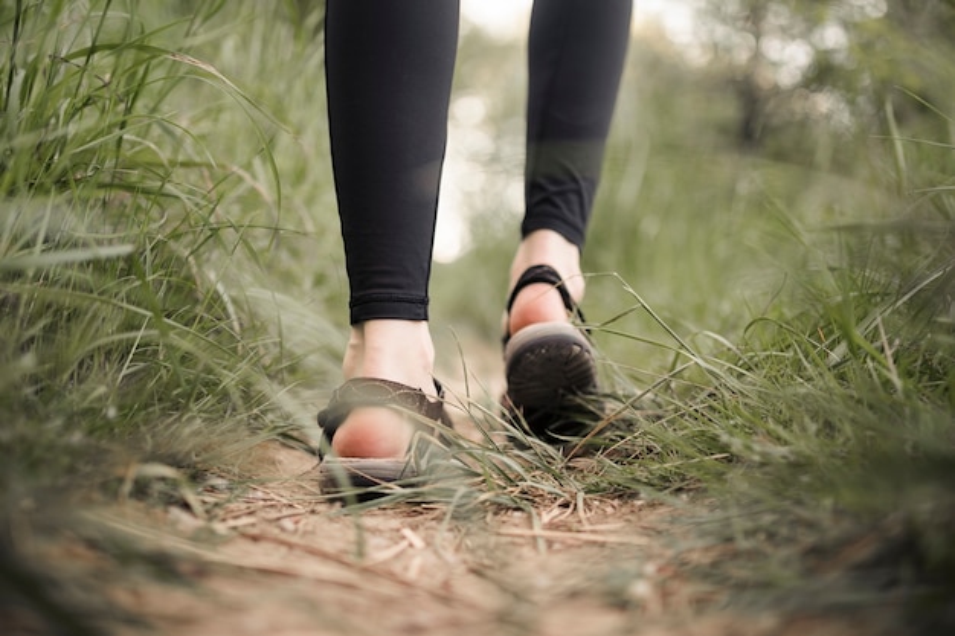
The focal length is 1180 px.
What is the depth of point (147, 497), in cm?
80.5
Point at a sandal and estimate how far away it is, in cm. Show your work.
Position in the image: (549, 368)
Edge pixels: (542, 266), (554, 441)
Apparent size = √((554 − 542)² + (441 − 266)²) = 175 px
True size ≈ 15.6 cm
Distance = focal length × true size / apparent size = 1180 × 15.6 / 175 = 105.2 cm
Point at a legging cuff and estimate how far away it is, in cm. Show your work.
Position in the image: (388, 308)
Edge pixels: (350, 308), (426, 307)
Apparent size = √((426 − 350)² + (308 − 307)²) = 76 px
True size ≈ 6.0 cm
Distance = focal length × true size / apparent size = 1180 × 6.0 / 76 = 93.2 cm
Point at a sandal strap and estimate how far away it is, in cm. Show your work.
Position in the image: (379, 397)
Edge pixels: (319, 412), (443, 397)
Apparent size = √((443 − 319)² + (412 − 397)²) = 125 px
True size ≈ 9.7 cm
Distance = focal length × true size / apparent size = 1180 × 9.7 / 125 = 91.6 cm
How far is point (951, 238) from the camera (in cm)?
88.5
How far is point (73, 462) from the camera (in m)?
0.749
